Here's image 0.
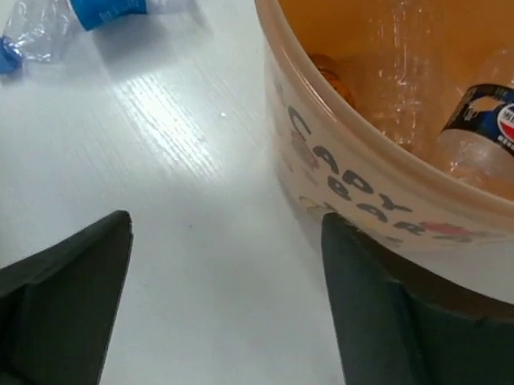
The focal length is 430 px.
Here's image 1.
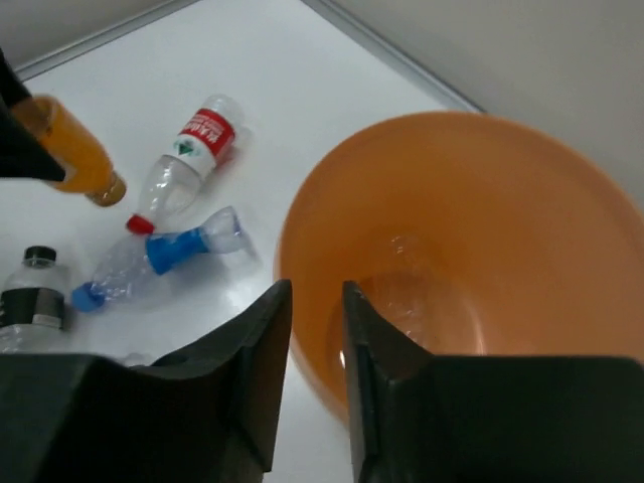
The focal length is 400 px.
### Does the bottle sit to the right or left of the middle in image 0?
left

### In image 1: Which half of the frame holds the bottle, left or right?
left

